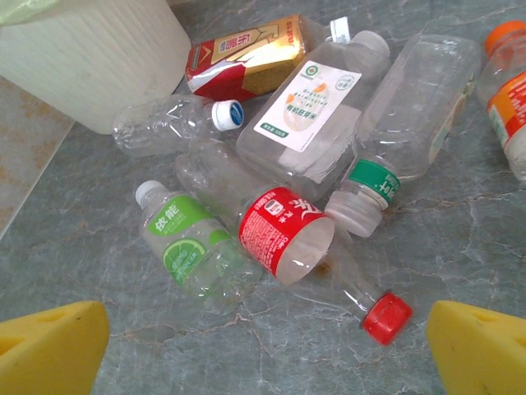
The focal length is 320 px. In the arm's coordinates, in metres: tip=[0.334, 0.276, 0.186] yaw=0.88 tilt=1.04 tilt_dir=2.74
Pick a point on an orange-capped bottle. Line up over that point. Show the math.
Orange-capped bottle: at (501, 88)
Where the gripper would land: (369, 351)
Gap right in the image ≈ 0.124 m
Gap up in the image ≈ 0.162 m
Image right, in the arm's axes = (cos(yaw), sin(yaw)) = (cos(0.88), sin(0.88)) = (0.637, 0.771)
Image up, in the arm's axes = (-sin(yaw), cos(yaw)) = (-0.771, 0.637)
Move = gap right × image right + gap up × image up = 0.124 × (0.637, 0.771) + 0.162 × (-0.771, 0.637) = (-0.046, 0.199) m
New position = tip + move = (0.334, 0.276) + (-0.046, 0.199) = (0.288, 0.475) m
Distance to move = √((-0.046)² + 0.199²) = 0.204 m
Lined up to begin with (within 0.02 m)? 0.204 ≥ 0.02, so no
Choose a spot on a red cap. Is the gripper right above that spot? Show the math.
Red cap: at (389, 314)
Where the gripper would land: (369, 351)
Gap right in the image ≈ 0.021 m
Gap up in the image ≈ 0.016 m
Image right, in the arm's axes = (cos(yaw), sin(yaw)) = (cos(0.88), sin(0.88)) = (0.637, 0.771)
Image up, in the arm's axes = (-sin(yaw), cos(yaw)) = (-0.771, 0.637)
Move = gap right × image right + gap up × image up = 0.021 × (0.637, 0.771) + 0.016 × (-0.771, 0.637) = (0.001, 0.026) m
New position = tip + move = (0.334, 0.276) + (0.001, 0.026) = (0.335, 0.302) m
Distance to move = √(0.001² + 0.026²) = 0.026 m
Lined up (within 0.02 m)? 0.026 ≥ 0.02, so no
